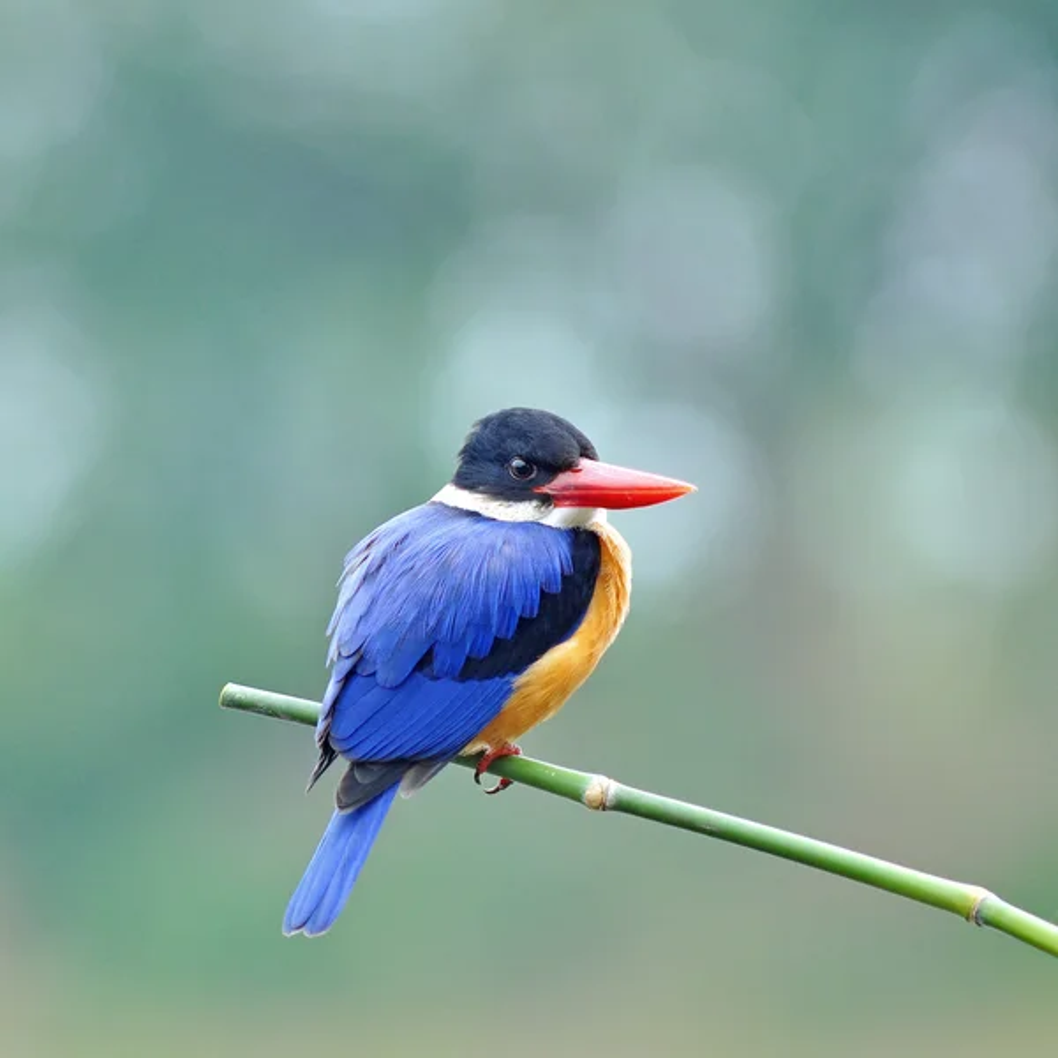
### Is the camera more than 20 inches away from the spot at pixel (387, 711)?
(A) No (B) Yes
(B)

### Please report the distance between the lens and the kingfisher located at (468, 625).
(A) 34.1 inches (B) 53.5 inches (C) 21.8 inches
(A)

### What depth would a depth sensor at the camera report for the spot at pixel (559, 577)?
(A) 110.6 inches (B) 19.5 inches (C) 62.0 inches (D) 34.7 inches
(D)

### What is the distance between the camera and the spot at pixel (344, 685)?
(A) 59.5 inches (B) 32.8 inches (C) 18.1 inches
(B)

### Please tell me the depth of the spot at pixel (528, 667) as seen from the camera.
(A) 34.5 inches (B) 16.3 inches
(A)

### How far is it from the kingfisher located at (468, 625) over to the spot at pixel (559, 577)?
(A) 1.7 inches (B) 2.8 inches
(A)

